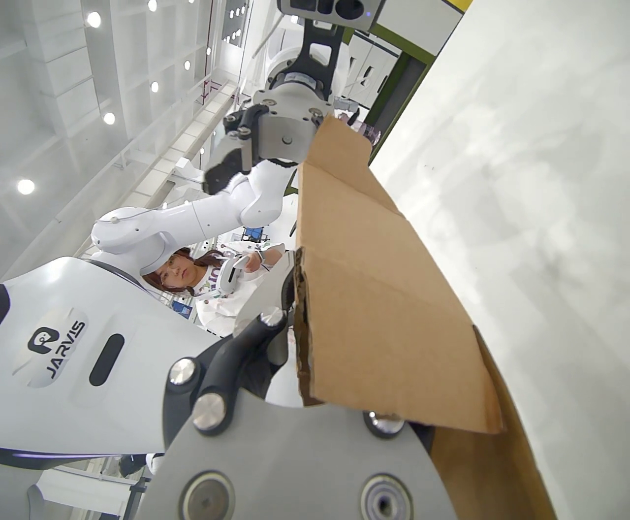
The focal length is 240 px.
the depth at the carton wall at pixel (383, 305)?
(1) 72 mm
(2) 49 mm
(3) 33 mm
1
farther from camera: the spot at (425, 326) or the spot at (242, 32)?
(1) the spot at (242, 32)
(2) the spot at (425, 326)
1
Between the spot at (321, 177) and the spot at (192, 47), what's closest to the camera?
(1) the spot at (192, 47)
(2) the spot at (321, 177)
2
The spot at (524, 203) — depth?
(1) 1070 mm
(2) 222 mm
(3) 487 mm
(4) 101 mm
2
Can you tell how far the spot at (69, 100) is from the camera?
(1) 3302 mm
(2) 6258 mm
1
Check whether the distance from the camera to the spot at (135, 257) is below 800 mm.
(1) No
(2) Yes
2
